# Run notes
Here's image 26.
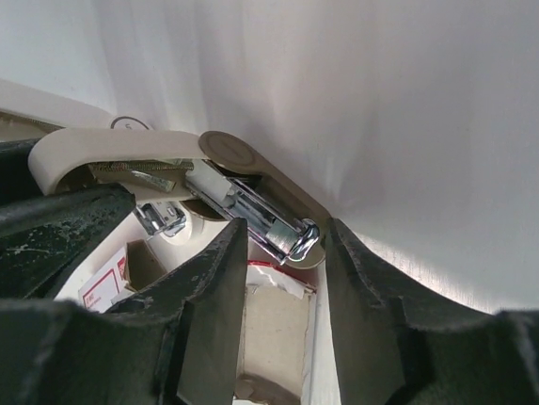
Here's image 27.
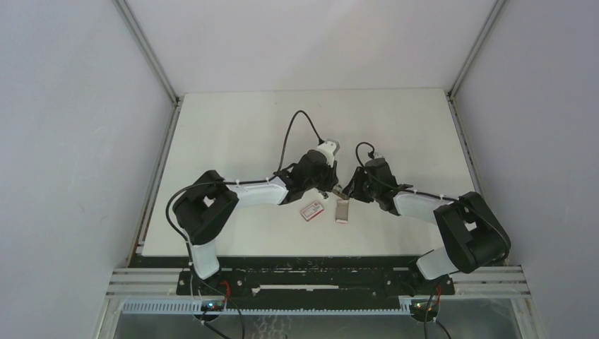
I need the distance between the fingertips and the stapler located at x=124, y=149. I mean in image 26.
0.06m.

